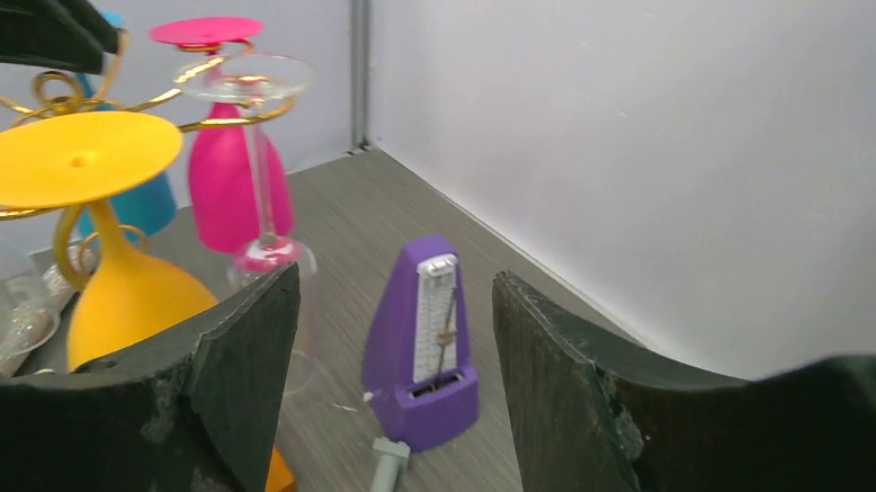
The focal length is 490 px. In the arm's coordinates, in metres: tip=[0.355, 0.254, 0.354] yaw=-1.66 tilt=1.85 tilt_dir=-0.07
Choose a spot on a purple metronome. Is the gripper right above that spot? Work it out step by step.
Purple metronome: at (420, 376)
Going straight down, the gripper lands: below the image
Offset right in the image: about 0.035 m
Offset up in the image: about 0.163 m
Image right, in the arm's axes = (cos(yaw), sin(yaw)) = (cos(-1.66), sin(-1.66)) = (-0.089, -0.996)
Image up, in the arm's axes = (-sin(yaw), cos(yaw)) = (0.996, -0.089)
Move = offset right * image right + offset up * image up = 0.035 * (-0.089, -0.996) + 0.163 * (0.996, -0.089) = (0.159, -0.049) m
Target = tip + move = (0.355, 0.254) + (0.159, -0.049) = (0.514, 0.205) m
Distance to move = sqrt(0.159^2 + (-0.049)^2) = 0.166 m
Lined up (within 0.02 m)? 0.166 >= 0.02, so no
